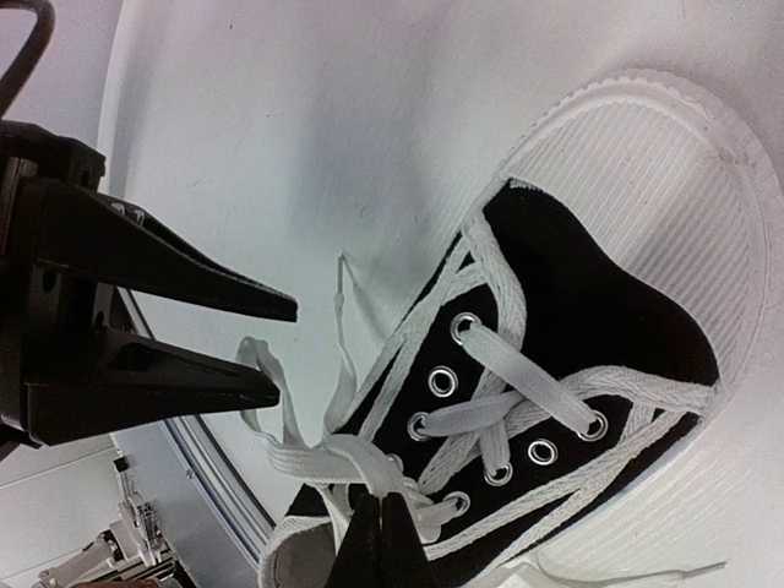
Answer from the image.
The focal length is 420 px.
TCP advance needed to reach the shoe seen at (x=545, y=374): 1.7 cm
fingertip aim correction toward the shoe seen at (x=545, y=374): right 3.7 cm; up 2.7 cm
